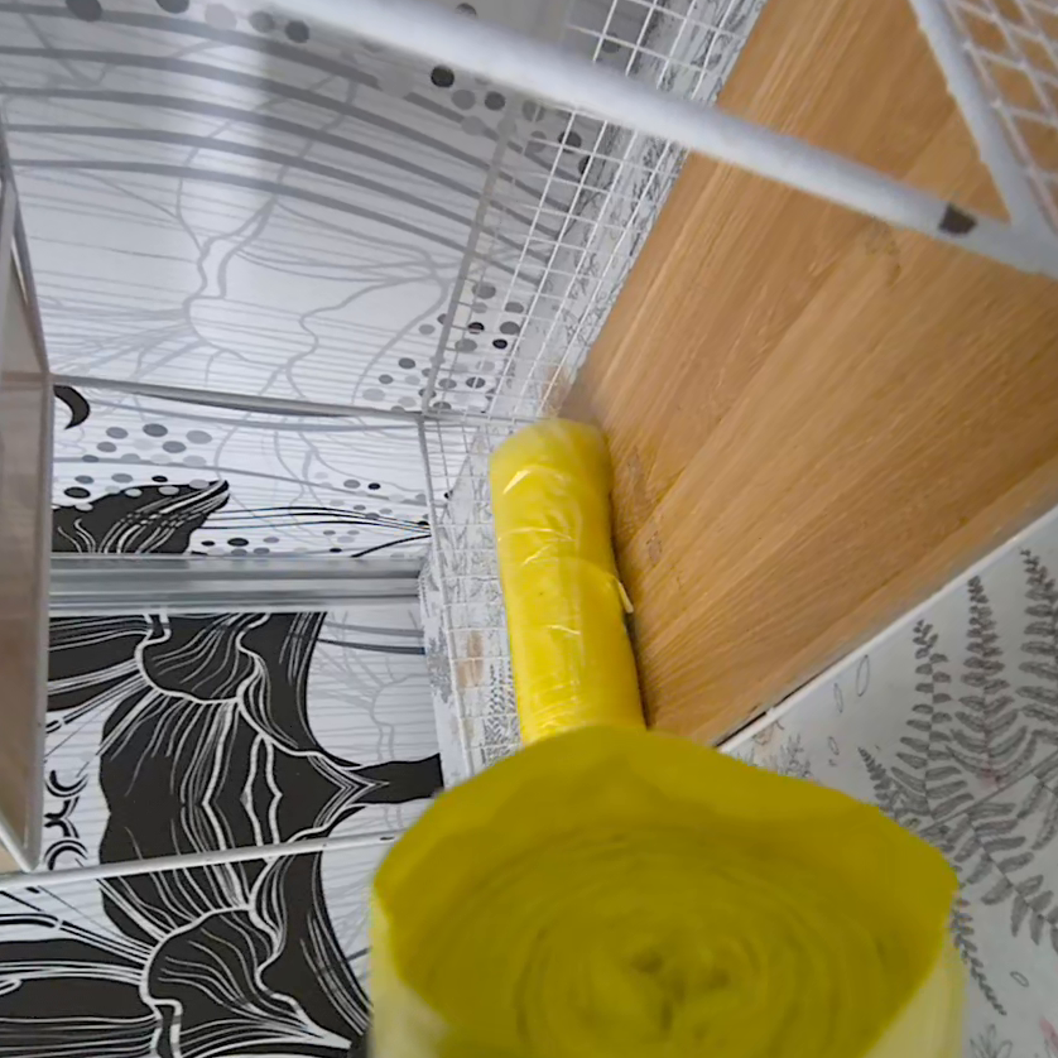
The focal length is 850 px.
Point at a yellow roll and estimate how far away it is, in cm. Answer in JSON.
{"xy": [573, 663], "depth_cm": 34.9}
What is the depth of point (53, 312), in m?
0.487
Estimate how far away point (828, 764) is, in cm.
28.0
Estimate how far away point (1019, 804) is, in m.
0.216
